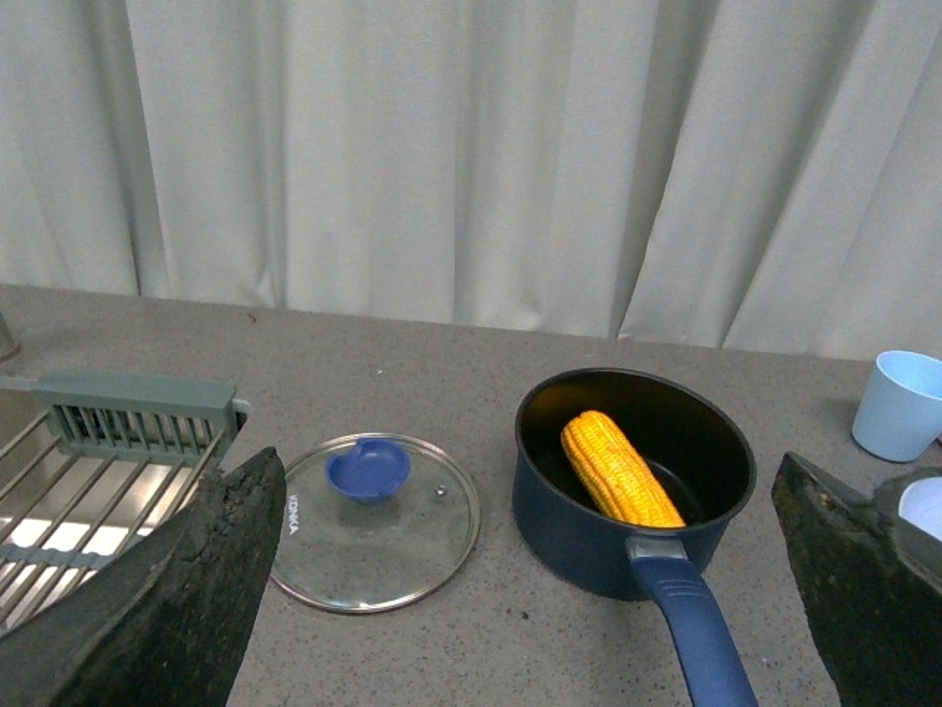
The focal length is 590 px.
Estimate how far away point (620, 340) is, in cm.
70.8
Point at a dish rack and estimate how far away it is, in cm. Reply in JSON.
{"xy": [112, 455], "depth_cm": 58.5}
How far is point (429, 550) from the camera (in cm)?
43.4
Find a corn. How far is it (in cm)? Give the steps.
Position in the image: (626, 492)
Edge pixels: (592, 497), (644, 462)
Span in pixels = sqrt((644 - 592)^2 + (497 - 462)^2) = 63 px
Actual span: about 4.7 cm
Distance from the camera = focal length * actual span / span in pixels = 590 * 4.7 / 63 = 44.0 cm
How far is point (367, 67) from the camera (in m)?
0.558
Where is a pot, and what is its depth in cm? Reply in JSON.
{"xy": [692, 445], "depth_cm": 47.6}
